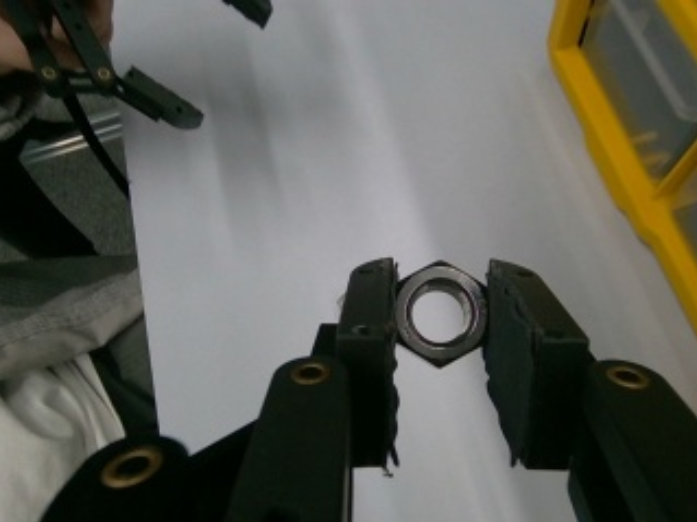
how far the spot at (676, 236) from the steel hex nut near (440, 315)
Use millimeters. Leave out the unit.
142
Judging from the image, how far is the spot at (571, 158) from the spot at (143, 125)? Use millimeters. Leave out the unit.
319
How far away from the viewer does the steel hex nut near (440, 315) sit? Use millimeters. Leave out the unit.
284
